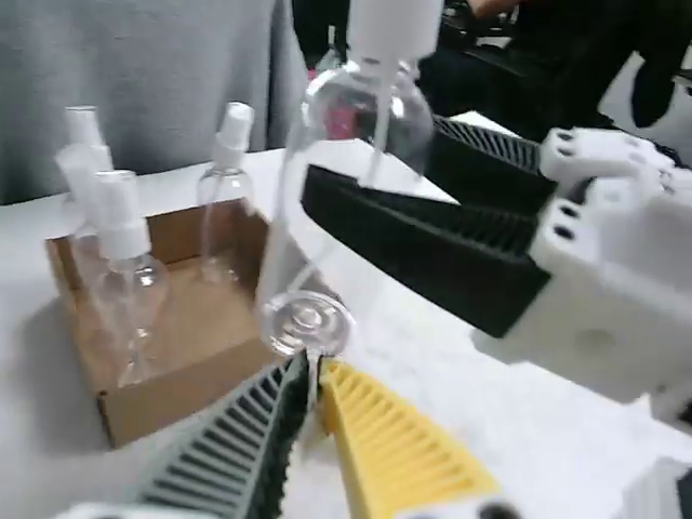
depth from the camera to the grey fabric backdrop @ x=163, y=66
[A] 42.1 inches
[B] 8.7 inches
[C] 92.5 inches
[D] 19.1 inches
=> D
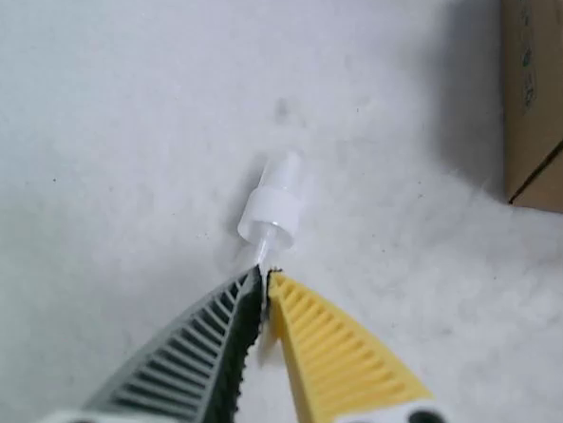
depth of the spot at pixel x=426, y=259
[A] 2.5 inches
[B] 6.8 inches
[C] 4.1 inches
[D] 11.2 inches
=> B
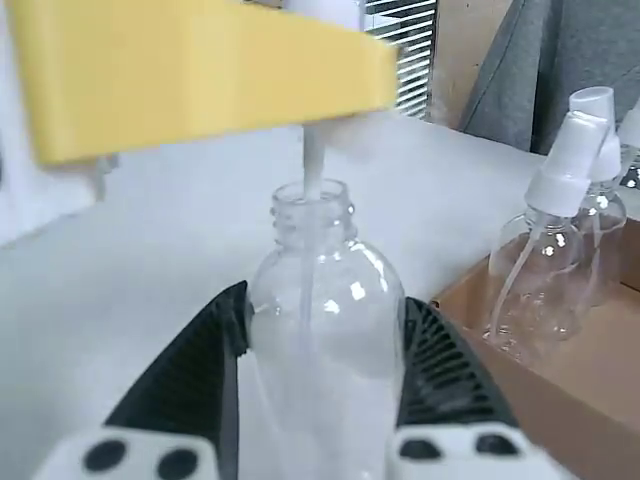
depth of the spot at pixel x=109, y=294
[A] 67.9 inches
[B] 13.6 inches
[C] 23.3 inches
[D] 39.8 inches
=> B
